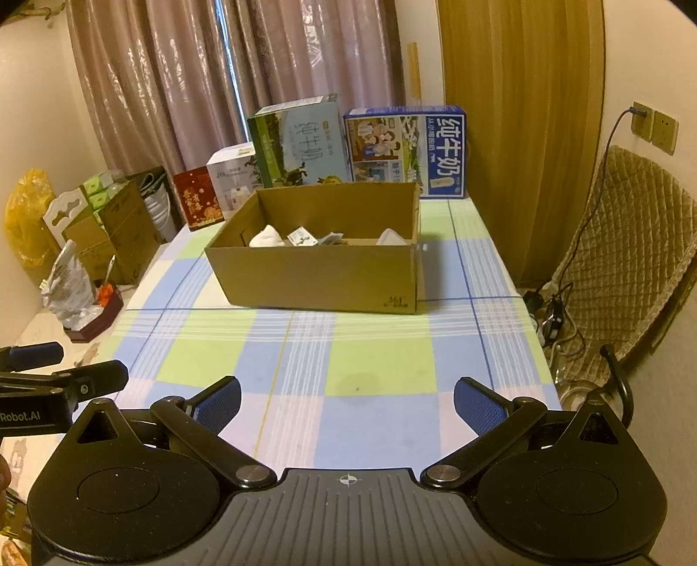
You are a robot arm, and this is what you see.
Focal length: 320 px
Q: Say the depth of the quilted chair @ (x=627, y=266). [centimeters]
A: Roughly 57.8 cm from the viewpoint.
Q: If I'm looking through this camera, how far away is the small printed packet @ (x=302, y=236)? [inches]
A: Somewhere near 24.7 in.
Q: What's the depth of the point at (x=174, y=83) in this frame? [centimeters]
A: The camera is 122.6 cm from the point at (x=174, y=83).
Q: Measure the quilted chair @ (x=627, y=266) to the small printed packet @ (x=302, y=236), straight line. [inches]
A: 30.7 in or so.
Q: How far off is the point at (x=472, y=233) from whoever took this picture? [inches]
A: Its depth is about 25.3 in.
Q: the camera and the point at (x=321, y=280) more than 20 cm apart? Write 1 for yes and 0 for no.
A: 1
